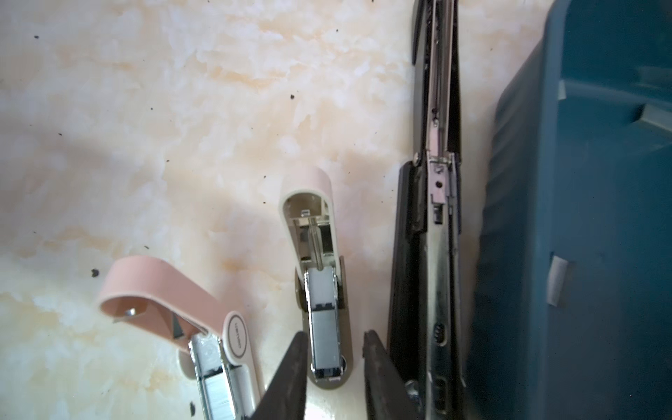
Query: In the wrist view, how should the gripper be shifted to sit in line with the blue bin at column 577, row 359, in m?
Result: Right 0.13 m, then down 0.04 m.
